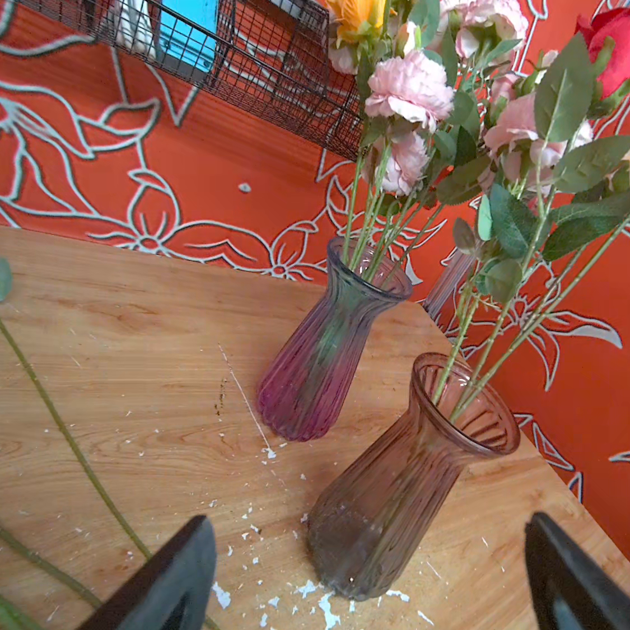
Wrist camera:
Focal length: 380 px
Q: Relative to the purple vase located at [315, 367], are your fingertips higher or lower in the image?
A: The fingertips are lower in the image.
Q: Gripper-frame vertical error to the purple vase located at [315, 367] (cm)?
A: You'd move 14.5 cm down.
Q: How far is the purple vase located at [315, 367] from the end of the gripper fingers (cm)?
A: 33.0 cm.
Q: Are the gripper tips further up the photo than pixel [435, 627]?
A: Yes.
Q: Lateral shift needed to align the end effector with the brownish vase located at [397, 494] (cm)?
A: That's 2.7 cm right.
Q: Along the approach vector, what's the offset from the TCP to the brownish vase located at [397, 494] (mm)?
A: I'd say 152 mm.
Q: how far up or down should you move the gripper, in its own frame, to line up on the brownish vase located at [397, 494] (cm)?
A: The gripper should go 17.0 cm down.
